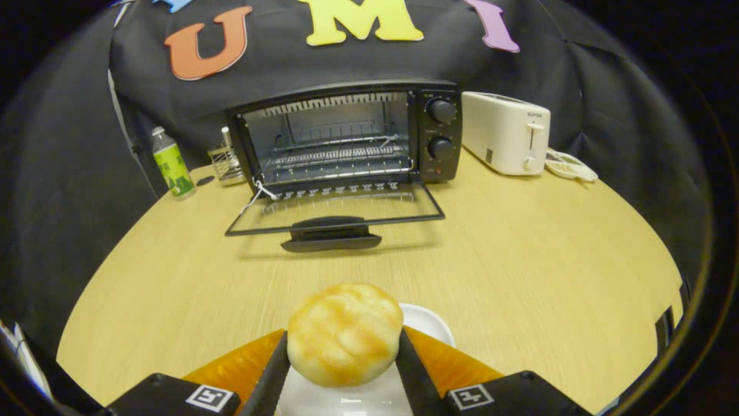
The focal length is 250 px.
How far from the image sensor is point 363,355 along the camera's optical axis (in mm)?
98

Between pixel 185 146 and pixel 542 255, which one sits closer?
pixel 542 255

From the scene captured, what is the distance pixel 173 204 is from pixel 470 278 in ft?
2.03

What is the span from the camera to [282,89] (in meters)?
0.61

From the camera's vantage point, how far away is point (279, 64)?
0.57 meters

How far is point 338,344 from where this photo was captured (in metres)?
0.10

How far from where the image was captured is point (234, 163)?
0.49 metres

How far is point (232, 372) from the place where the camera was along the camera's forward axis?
0.07 meters

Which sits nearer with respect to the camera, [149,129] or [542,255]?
[542,255]

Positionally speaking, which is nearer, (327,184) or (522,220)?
(522,220)

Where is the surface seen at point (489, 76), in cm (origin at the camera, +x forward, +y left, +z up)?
(63.8, -39.7, 50.5)

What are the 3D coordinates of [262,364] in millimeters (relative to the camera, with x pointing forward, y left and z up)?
(85, 47, -80)

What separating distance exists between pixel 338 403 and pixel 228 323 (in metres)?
0.15

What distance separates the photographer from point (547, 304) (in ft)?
0.62

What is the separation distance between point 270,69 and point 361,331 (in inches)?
30.04

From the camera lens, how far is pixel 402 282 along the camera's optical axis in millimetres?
240

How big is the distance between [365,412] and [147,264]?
1.355 feet

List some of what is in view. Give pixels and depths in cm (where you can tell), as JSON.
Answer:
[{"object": "golden round bun", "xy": [344, 331], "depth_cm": 10.7}, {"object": "white plate", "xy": [349, 414], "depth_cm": 11.9}, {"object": "black toaster oven", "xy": [344, 135], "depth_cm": 54.4}, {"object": "small wire holder", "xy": [225, 160]}, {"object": "green-labelled bottle", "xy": [170, 163], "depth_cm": 41.5}, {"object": "white toaster", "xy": [506, 131], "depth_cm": 37.1}]
